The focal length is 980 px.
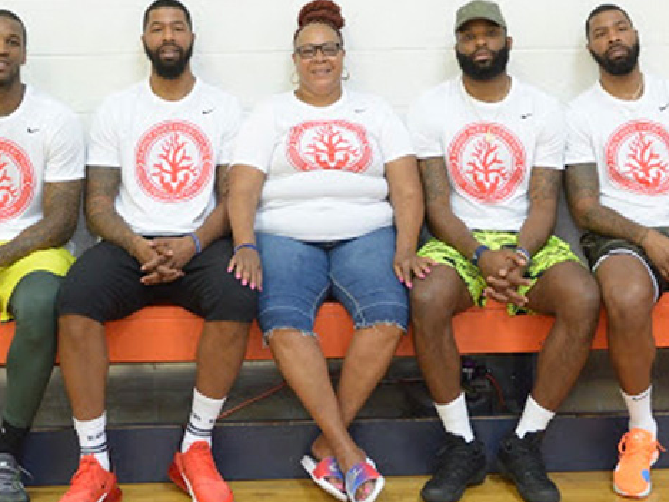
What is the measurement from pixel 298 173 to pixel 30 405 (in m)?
1.00

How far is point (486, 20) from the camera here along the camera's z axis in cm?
303

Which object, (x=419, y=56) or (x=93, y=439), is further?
(x=419, y=56)

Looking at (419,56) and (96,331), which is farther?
(419,56)

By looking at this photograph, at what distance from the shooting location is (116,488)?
2.69 meters

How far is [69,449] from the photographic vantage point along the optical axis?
281 centimetres

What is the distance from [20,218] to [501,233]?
147cm

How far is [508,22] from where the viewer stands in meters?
3.33

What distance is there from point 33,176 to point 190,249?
0.61 meters

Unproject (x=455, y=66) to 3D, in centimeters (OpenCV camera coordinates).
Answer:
(41, -63, 334)

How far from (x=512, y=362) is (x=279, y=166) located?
105cm

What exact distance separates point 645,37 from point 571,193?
0.69 m

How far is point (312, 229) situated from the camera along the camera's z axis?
9.50 ft

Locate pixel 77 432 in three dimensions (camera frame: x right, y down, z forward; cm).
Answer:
(-70, 49, 268)

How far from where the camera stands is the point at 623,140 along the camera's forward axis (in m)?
3.10

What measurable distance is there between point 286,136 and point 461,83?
629 mm

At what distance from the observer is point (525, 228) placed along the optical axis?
2956 mm

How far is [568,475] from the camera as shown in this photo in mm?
2834

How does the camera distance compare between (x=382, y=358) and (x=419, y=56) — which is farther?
(x=419, y=56)

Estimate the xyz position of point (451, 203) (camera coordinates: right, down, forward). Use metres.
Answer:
(0.36, -0.15, 3.06)

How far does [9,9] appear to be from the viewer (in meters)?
3.27
